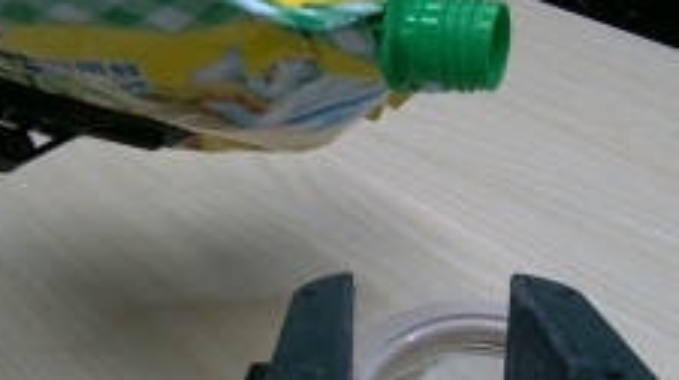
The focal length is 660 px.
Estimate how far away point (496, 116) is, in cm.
43.6
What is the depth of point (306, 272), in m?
0.315
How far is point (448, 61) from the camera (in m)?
0.119
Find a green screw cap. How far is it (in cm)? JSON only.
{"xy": [448, 37], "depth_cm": 11.7}
